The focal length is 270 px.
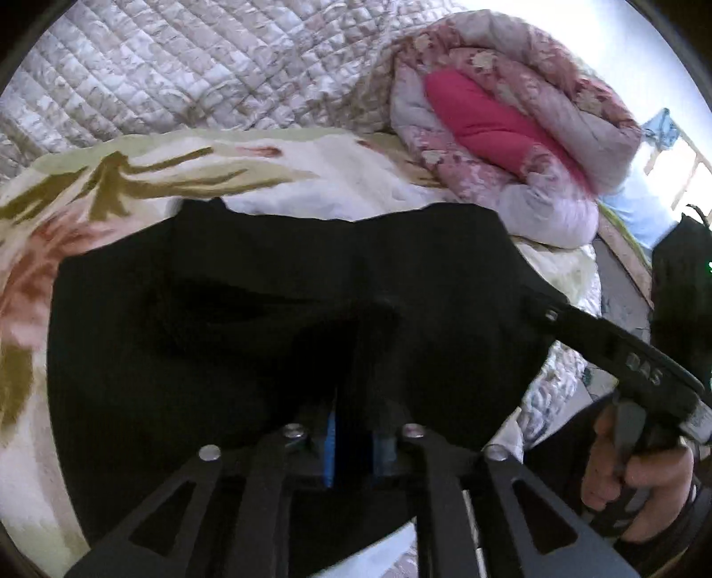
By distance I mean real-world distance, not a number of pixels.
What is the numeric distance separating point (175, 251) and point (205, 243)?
0.063ft

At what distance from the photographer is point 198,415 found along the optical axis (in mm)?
97

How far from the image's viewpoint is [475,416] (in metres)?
0.15

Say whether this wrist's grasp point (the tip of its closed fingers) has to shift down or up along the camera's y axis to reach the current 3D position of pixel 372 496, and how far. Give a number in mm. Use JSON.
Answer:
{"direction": "down", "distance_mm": 48}

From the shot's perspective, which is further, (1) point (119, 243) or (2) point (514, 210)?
(2) point (514, 210)

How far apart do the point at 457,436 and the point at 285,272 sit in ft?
0.46

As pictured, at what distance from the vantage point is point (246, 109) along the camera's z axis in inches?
13.20

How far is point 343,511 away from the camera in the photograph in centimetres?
9.2

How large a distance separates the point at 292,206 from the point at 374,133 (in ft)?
1.31

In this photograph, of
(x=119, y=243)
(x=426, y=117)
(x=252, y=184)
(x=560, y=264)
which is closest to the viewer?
(x=119, y=243)

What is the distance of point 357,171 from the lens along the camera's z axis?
1.020ft

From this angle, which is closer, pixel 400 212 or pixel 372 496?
pixel 372 496

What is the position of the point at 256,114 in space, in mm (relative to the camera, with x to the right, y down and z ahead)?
(-157, -316, 353)

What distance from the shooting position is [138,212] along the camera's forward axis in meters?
0.17

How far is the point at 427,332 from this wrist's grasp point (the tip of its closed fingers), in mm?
61

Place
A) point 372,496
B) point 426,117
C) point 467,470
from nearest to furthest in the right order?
1. point 467,470
2. point 372,496
3. point 426,117

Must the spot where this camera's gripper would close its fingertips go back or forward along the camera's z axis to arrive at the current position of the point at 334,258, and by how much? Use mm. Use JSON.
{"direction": "forward", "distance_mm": 46}

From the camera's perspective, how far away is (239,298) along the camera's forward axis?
132 millimetres

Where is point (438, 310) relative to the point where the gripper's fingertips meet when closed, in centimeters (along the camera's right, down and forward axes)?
(5.8, -3.2, 4.4)

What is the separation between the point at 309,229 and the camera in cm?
19.1

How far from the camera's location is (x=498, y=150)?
337 millimetres

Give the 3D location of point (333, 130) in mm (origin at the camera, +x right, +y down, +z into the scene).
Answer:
(-30, -288, 384)

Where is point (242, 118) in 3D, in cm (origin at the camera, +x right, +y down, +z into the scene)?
(-17.9, -30.6, 34.5)

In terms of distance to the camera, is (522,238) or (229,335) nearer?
(229,335)

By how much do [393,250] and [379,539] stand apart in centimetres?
19.0

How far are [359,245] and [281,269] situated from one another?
0.07 metres
